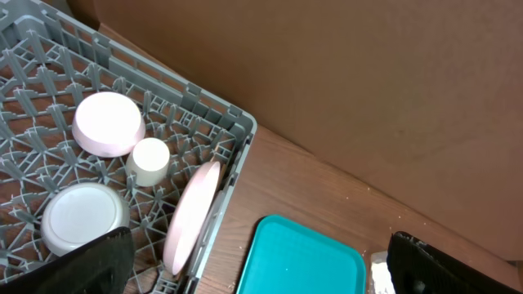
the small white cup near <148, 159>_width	6.8 cm
